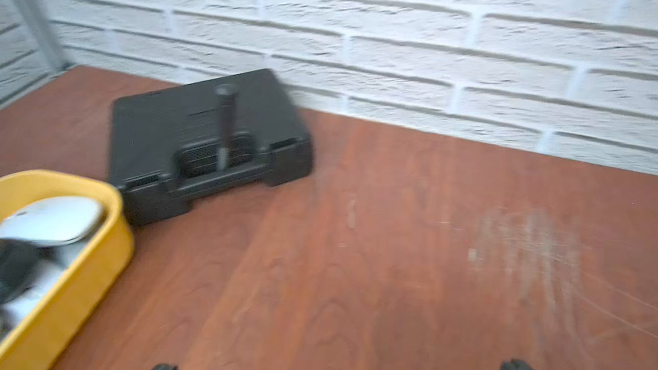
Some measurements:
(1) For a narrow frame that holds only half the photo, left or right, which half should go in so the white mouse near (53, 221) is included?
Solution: Left.
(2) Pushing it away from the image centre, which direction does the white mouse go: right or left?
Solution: Left.
